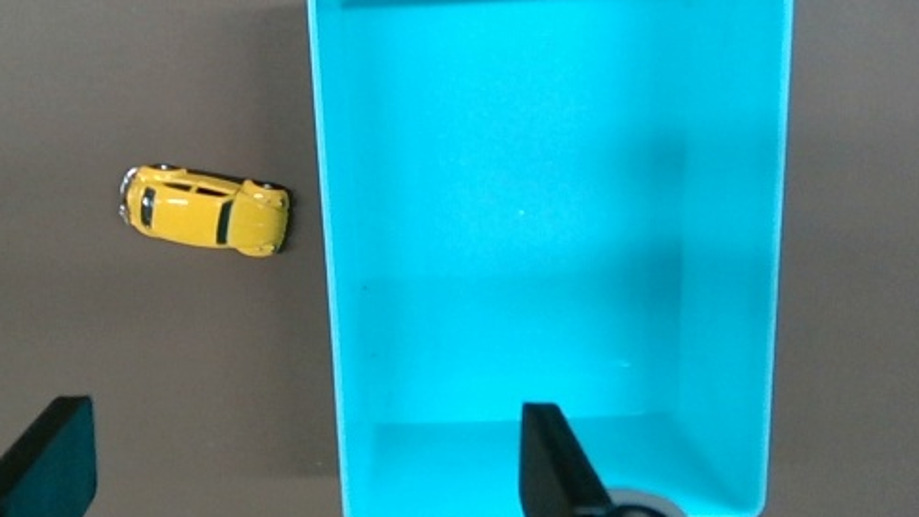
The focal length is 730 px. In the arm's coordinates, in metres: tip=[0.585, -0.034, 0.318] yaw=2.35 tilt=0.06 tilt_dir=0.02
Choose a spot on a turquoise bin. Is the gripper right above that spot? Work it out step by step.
Turquoise bin: at (551, 132)
Where the gripper would land: (361, 164)
Offset right in the picture ≈ 0.124 m
Offset up in the picture ≈ 0.020 m
Picture right, in the arm's axes = (cos(yaw), sin(yaw)) = (cos(2.35), sin(2.35)) = (-0.703, 0.711)
Picture up, in the arm's axes = (-sin(yaw), cos(yaw)) = (-0.711, -0.703)
Move = offset right × picture right + offset up × picture up = 0.124 × (-0.703, 0.711) + 0.020 × (-0.711, -0.703) = (-0.101, 0.074) m
New position = tip + move = (0.585, -0.034) + (-0.101, 0.074) = (0.484, 0.040) m
Length of the move = √((-0.101)² + 0.074²) = 0.125 m
Lined up (within 0.02 m)? 0.125 ≥ 0.02, so no
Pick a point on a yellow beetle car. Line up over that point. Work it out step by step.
Yellow beetle car: at (183, 205)
Where the gripper would land: (361, 164)
Offset right in the picture ≈ -0.112 m
Offset up in the picture ≈ -0.019 m
Picture right, in the arm's axes = (cos(yaw), sin(yaw)) = (cos(2.35), sin(2.35)) = (-0.703, 0.711)
Picture up, in the arm's axes = (-sin(yaw), cos(yaw)) = (-0.711, -0.703)
Move = offset right × picture right + offset up × picture up = -0.112 × (-0.703, 0.711) + (-0.019) × (-0.711, -0.703) = (0.092, -0.066) m
New position = tip + move = (0.585, -0.034) + (0.092, -0.066) = (0.677, -0.100) m
Length of the move = √(0.092² + (-0.066)²) = 0.113 m
Lined up before moving (within 0.02 m)? 0.113 ≥ 0.02, so no
